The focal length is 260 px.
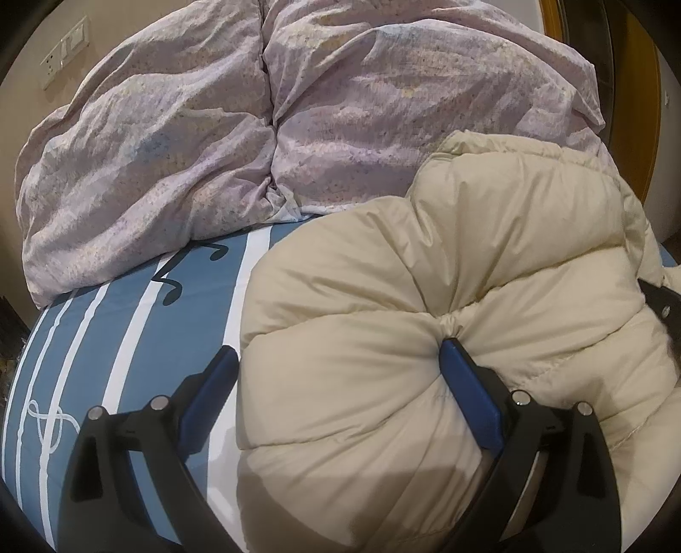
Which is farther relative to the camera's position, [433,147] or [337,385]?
[433,147]

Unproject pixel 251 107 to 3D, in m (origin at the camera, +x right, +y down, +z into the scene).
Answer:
(-0.107, -0.208, 0.258)

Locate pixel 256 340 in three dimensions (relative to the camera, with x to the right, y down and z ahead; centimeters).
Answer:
(-3.4, 2.6, 10.2)

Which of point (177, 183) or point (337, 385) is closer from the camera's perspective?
point (337, 385)

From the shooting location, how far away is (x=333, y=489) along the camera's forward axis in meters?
0.06

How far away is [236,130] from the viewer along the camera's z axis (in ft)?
0.82

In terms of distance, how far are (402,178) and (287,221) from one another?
5.37 inches

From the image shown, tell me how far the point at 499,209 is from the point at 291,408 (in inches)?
4.35

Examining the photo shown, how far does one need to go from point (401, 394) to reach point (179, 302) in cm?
22.3

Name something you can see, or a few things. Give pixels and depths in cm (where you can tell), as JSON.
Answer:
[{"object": "socket panel", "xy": [64, 51]}, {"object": "crumpled lilac duvet", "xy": [297, 127], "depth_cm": 25.6}, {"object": "cream puffer jacket", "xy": [489, 238], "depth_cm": 9.3}, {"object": "blue striped bed sheet", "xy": [127, 340], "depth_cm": 19.2}]

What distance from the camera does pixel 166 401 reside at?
0.06 m

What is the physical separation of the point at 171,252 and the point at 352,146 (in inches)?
10.14

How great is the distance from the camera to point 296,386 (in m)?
0.09

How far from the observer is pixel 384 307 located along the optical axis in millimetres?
104

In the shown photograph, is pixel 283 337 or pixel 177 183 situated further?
pixel 177 183

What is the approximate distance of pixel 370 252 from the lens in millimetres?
107

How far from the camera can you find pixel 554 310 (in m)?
0.08

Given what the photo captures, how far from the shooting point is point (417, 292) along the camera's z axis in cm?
10.7
